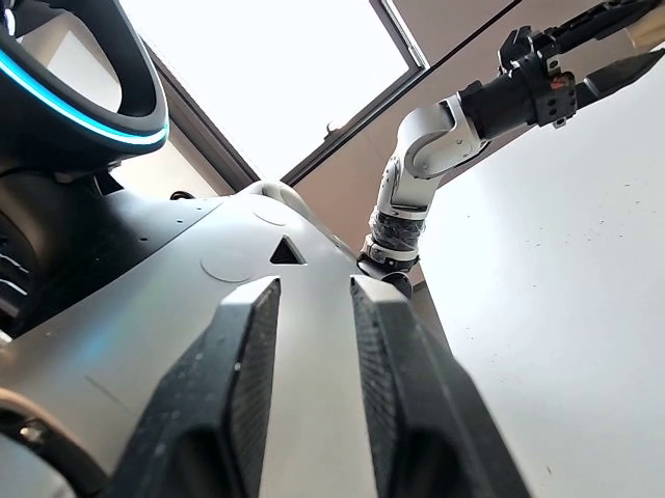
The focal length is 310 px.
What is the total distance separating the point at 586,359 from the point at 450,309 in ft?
0.622

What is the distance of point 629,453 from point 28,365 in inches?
13.90

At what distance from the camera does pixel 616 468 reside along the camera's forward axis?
0.721 feet

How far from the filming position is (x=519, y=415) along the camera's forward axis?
29.3cm

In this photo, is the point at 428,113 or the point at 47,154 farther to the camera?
the point at 428,113

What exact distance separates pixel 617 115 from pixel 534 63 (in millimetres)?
439

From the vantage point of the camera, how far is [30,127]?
15.1cm

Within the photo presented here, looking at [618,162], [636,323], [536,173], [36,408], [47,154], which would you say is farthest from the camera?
[536,173]

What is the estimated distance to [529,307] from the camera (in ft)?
1.226

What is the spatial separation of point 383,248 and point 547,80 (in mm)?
217

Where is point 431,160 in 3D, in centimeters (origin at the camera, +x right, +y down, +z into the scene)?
(10.9, -10.9, 32.0)

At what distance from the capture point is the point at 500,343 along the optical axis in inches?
14.34

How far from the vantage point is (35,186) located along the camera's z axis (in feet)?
0.548

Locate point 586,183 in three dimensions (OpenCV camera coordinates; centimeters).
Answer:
(39.2, -12.6, 47.1)

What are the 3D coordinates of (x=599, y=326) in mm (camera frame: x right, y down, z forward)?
(262, 57, 300)

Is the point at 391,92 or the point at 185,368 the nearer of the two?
the point at 185,368

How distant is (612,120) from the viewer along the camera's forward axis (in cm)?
54.6

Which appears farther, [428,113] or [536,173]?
[536,173]

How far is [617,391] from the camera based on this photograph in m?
0.253

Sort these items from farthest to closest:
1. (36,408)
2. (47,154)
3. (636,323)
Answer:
1. (636,323)
2. (47,154)
3. (36,408)

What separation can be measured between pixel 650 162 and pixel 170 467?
60.9 cm

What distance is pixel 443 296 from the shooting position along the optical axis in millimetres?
504

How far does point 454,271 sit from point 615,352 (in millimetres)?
271
